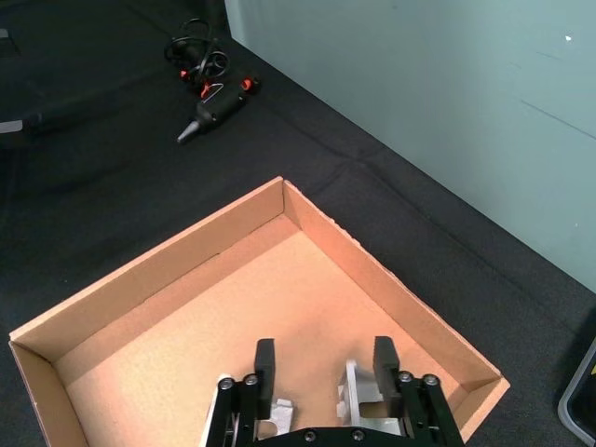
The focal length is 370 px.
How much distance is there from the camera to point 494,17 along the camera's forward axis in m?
0.47

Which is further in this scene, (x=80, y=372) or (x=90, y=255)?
(x=90, y=255)

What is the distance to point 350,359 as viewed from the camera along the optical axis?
23.9 centimetres

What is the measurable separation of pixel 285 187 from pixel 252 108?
151 mm

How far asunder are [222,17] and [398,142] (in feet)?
1.74

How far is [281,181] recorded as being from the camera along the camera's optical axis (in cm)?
28.3

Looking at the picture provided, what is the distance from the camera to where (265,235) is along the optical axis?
0.30 metres

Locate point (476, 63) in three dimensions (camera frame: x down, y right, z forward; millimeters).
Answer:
(-228, 254, 516)

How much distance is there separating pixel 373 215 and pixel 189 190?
0.16 meters

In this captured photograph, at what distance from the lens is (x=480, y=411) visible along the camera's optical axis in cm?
18.8

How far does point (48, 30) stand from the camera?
1.575 ft

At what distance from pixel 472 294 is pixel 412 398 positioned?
6.73 inches

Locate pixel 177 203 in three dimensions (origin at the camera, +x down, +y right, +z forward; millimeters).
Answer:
(-18, -104, 318)

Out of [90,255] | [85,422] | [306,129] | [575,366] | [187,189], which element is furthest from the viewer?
[306,129]

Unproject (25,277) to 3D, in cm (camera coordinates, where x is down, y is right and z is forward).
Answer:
(3.9, -20.3, 27.1)

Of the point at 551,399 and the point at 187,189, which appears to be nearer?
the point at 551,399

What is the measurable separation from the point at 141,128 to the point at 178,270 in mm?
185

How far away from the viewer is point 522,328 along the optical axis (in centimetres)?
25.8

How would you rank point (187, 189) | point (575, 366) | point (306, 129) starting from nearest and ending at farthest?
point (575, 366), point (187, 189), point (306, 129)

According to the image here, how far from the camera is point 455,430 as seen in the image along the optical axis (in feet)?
0.38

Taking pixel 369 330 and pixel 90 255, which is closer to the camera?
pixel 369 330

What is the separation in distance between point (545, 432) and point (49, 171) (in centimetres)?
43.1

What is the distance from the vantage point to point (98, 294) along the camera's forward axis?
0.23 metres
